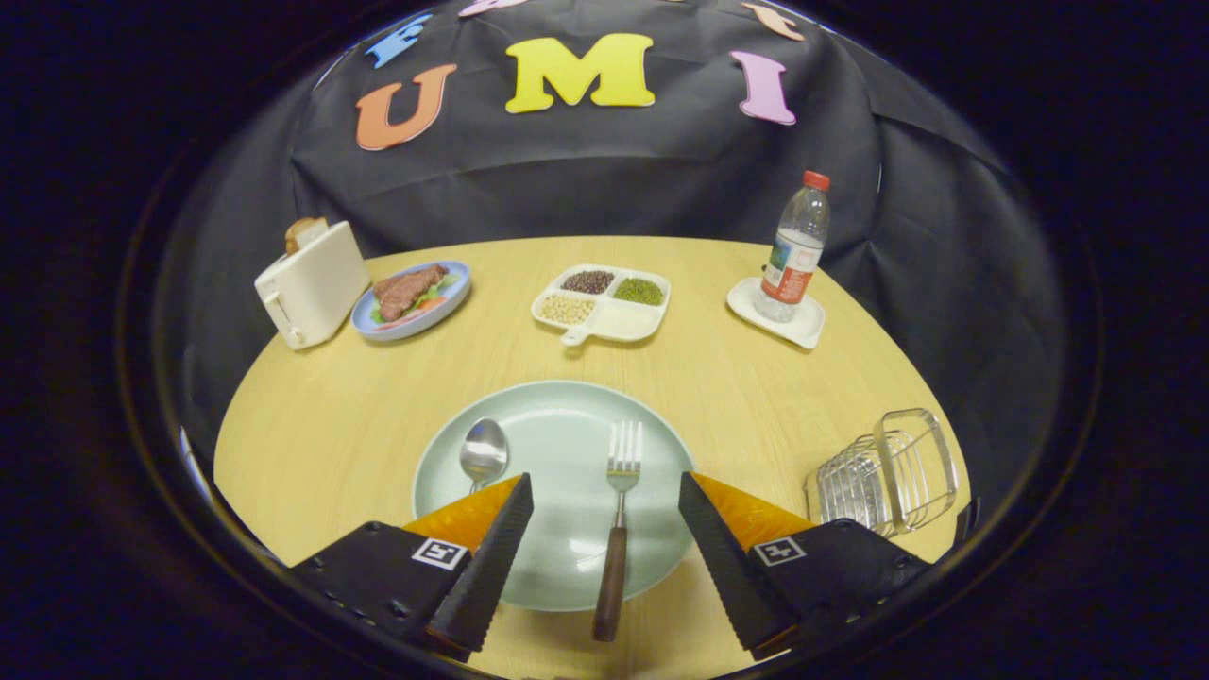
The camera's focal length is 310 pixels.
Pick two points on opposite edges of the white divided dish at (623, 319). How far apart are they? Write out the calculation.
True size ≈ 17.0 cm
Opposite edges: (534, 299), (664, 315)
Apparent size = √((664 − 534)² + (315 − 299)²) = 131 px
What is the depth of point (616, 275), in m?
0.450
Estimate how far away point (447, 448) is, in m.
0.201
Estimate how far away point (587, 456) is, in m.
0.222
